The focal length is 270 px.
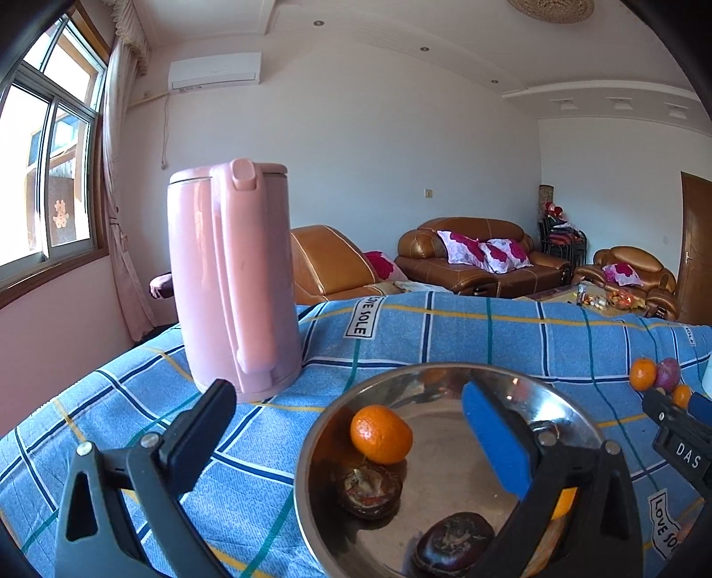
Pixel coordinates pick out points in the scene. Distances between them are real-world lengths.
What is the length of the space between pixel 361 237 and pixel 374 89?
157.0cm

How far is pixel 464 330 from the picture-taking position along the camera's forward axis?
0.300 m

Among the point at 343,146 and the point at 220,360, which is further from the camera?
the point at 343,146

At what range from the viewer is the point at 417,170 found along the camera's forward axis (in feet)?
8.232

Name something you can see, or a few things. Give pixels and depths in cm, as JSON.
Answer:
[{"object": "pink kettle", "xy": [232, 276], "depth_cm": 15.8}, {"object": "steel bowl", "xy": [312, 445], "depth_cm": 16.0}]

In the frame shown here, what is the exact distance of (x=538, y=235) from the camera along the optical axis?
3.363m

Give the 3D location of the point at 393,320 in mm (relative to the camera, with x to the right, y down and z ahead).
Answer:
(53, 19, 319)

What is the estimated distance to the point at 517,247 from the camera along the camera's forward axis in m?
2.561

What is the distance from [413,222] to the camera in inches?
104.34

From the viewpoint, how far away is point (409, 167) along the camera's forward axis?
96.98 inches

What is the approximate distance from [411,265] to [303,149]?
1413 mm

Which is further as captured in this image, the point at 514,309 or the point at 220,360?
the point at 514,309

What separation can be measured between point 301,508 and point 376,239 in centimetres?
256.6

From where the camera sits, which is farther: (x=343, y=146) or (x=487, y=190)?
(x=487, y=190)

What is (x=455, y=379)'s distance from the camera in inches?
9.36

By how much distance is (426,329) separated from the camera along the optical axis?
0.308m

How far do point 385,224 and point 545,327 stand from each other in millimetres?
2407

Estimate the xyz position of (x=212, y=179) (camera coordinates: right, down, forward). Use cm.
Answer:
(-10.1, -9.2, 16.9)
